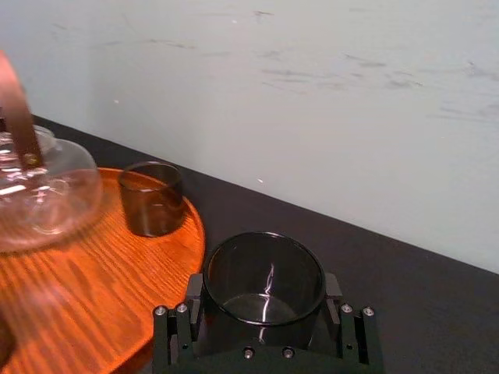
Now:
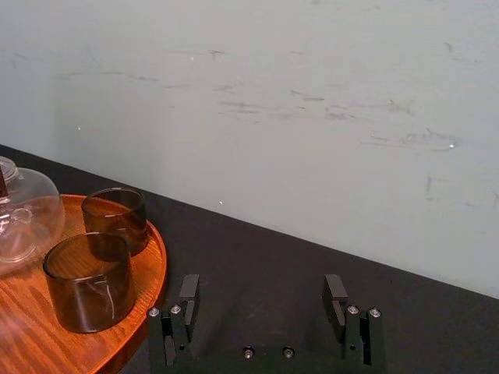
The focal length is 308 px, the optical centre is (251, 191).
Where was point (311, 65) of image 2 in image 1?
[372, 24]
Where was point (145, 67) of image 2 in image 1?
[184, 33]
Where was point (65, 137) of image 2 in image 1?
[103, 110]
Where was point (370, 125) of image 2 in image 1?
[441, 94]
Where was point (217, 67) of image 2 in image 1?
[262, 30]
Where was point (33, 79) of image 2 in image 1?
[72, 50]
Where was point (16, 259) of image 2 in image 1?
[54, 231]
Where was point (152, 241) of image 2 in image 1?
[189, 218]
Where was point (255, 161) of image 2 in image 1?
[300, 136]
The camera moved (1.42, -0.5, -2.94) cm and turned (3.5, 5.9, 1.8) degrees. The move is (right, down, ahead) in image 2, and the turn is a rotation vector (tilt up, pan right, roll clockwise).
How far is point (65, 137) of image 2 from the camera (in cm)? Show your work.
Match in image 1: (103, 110)
Lens distortion: small
Without the rotation = (103, 110) rotated by (-3.5, -5.9, -1.8) degrees = (62, 131)
Parallax in y = 131 − 137 = -6 px, too small to triangulate
Estimated depth ≈ 57.2 cm
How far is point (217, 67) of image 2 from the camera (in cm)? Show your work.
Match in image 1: (262, 30)
Lens distortion: small
Without the rotation = (262, 30) rotated by (-3.5, -5.9, -1.8) degrees = (226, 53)
Parallax in y = 53 − 67 = -14 px
Pixels from centre = 53 − 191 = -138 px
Depth = (focal length × move down − pixels from centre × move ahead) / parallax = (308 × (-0.5) − (-138) × (-2.94)) / (-14) = (-154 − 405.72) / (-14) = -559.72 / (-14) = 40.0 cm
